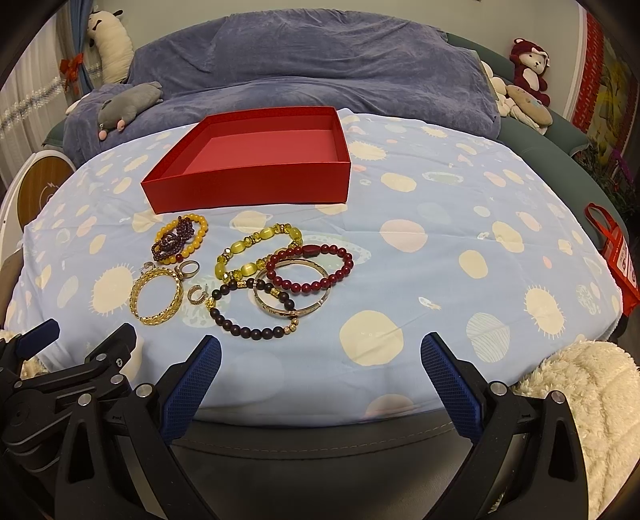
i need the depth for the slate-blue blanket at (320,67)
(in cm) 96.7 cm
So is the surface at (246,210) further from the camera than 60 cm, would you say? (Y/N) N
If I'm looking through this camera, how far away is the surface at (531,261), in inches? 8.7 in
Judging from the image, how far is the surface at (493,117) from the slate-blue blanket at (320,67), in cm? 93.6 cm
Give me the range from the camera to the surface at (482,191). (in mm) 304 mm
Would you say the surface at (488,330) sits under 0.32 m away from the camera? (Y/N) Y
